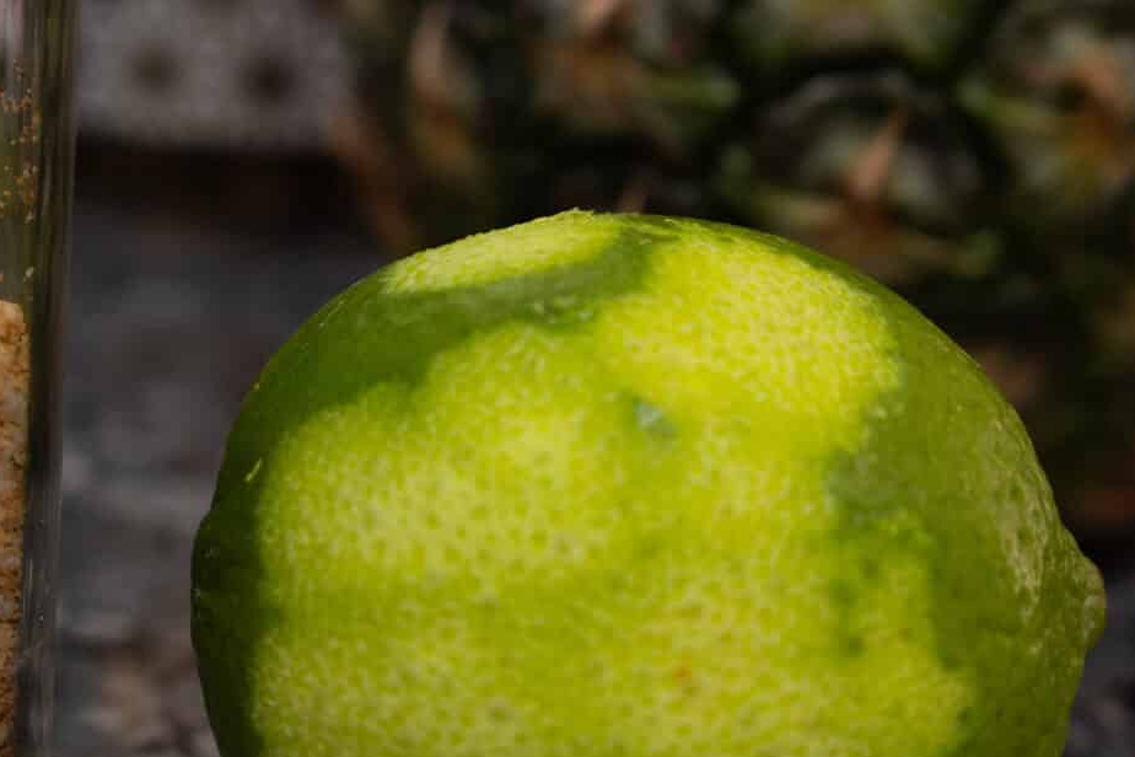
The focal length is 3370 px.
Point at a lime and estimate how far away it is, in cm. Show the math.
Position in the image: (634, 624)
Edges: (206, 524), (1063, 731)
Apparent size = √((1063 − 206)² + (731 − 524)²) = 882 px
Physical size ≈ 6.2 cm
Depth = focal length × physical size ÷ apparent size = 3370 × 6.2 ÷ 882 = 23.7 cm
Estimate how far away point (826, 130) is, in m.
0.343
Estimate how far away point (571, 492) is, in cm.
23.5
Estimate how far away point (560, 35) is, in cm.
35.3
